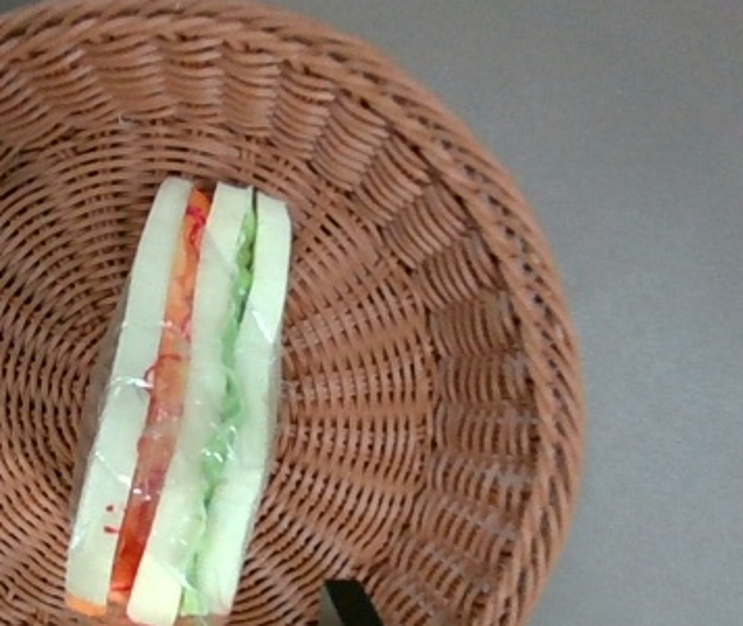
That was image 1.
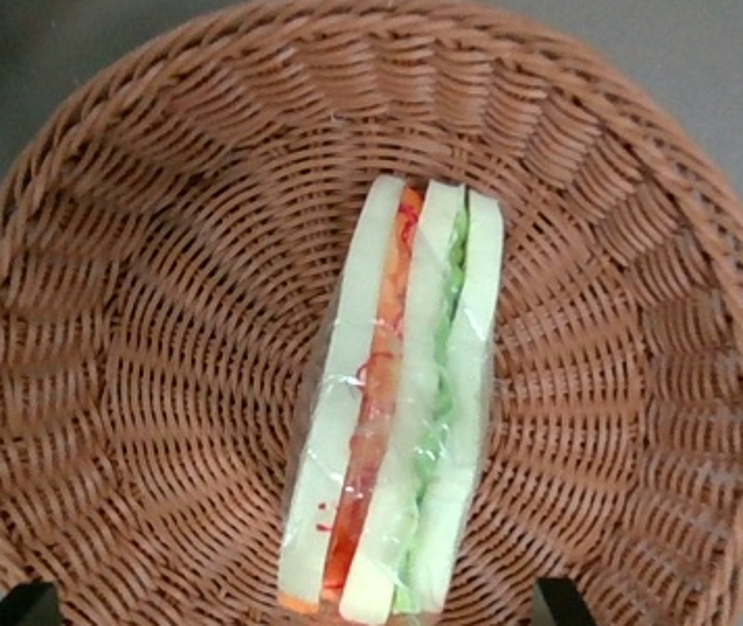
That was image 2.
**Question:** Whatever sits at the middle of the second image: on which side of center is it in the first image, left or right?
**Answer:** left

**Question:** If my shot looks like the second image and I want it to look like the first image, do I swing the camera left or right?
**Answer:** right

